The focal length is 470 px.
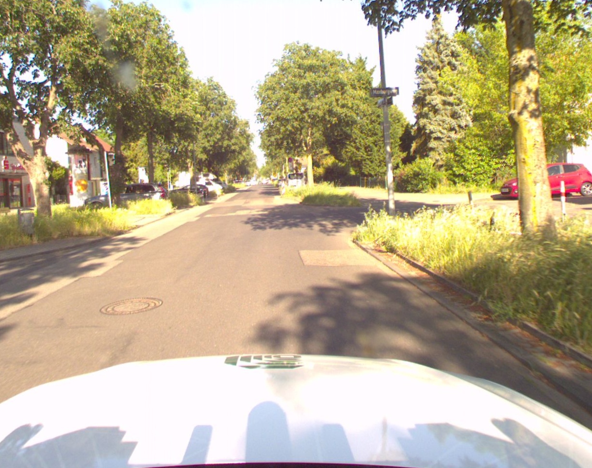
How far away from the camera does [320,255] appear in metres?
9.46

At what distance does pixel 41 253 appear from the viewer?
11.5 meters

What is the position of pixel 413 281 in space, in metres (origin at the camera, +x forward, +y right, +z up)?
(7.00, 1.64, -0.64)

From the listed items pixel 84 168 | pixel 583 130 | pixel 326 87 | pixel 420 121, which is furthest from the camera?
pixel 420 121

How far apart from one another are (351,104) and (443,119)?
13.0m

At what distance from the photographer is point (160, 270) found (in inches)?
325

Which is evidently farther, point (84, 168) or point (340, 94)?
point (340, 94)

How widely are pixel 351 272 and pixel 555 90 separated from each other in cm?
2224

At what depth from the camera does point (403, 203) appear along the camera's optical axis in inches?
907

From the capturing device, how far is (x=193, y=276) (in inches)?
297

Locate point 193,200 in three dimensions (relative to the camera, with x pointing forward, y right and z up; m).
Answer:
(32.98, -7.39, 2.37)

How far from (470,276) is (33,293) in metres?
6.13

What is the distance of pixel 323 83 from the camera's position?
3284 centimetres

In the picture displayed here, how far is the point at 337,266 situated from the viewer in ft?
27.7

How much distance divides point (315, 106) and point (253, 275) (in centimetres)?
2539

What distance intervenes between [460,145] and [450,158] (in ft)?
3.36

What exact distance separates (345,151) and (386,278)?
127ft

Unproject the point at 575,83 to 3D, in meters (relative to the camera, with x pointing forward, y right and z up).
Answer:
(21.05, 12.15, 6.56)

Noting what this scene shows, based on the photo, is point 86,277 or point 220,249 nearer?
point 86,277

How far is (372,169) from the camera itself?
43.0 metres

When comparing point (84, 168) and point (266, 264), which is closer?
point (266, 264)

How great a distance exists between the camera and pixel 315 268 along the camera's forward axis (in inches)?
320

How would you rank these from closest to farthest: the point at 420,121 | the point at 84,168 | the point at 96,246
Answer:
1. the point at 96,246
2. the point at 84,168
3. the point at 420,121
